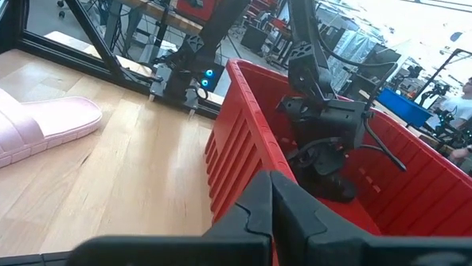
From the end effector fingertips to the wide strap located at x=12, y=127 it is 372mm.
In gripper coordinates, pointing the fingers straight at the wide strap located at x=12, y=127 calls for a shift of 302mm left and 40mm down.
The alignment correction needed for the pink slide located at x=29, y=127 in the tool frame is 291mm left and 43mm down.
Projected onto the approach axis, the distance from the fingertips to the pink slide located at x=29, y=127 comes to 229mm.
